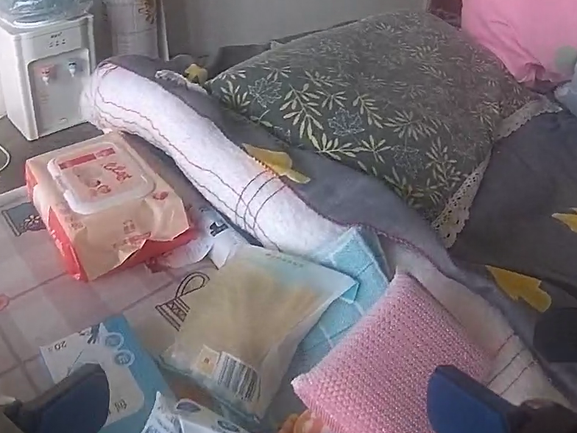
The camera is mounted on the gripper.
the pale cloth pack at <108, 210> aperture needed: 11.2 cm.
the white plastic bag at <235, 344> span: 11.1 cm.
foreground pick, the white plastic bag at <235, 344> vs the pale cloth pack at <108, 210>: The white plastic bag.
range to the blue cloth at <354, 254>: 37.0 cm.
